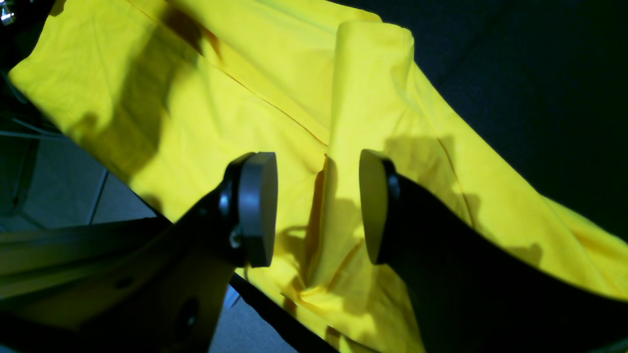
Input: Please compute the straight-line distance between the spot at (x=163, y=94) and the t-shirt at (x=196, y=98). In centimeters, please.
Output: about 3.9 cm
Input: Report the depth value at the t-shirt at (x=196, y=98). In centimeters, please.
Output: about 27.0 cm
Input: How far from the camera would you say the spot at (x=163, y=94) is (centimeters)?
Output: about 27.8 cm
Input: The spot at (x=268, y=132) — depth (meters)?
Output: about 0.254 m
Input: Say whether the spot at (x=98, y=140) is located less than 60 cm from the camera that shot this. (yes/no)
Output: yes
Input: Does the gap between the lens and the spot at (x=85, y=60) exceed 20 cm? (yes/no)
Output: yes
